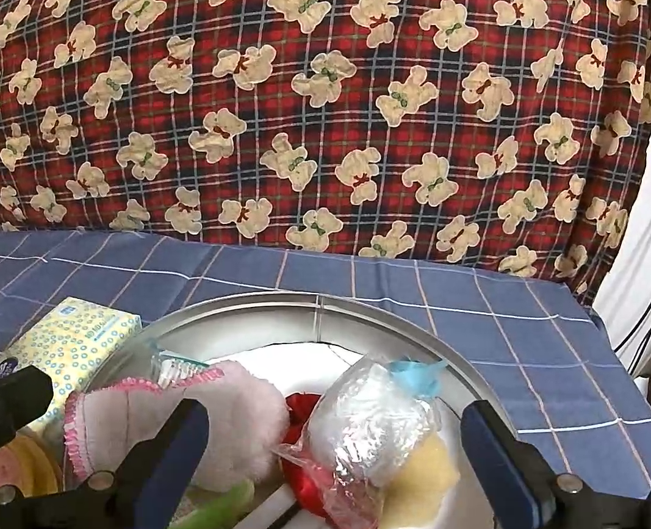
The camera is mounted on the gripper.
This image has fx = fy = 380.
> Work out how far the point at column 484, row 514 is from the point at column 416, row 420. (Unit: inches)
3.9 inches.
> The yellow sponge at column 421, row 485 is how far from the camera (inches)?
6.4 inches.
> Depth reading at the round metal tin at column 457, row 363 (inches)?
9.8 inches.
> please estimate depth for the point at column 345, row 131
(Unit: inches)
17.7 inches.
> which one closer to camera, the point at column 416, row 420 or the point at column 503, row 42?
The point at column 416, row 420.
